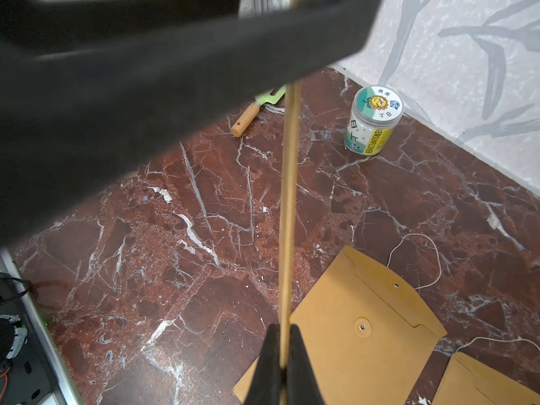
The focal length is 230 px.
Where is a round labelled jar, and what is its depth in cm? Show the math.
Location: (377, 106)
Edges: (350, 114), (394, 126)
Apparent size = √((394 - 350)² + (126 - 114)²) = 46 px
Physical size ≈ 7.4 cm
Distance from the camera = focal length × physical size / apparent size = 230 × 7.4 / 46 = 37.0 cm
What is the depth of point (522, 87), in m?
0.371
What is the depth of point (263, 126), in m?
0.480
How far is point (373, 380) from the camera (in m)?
0.302
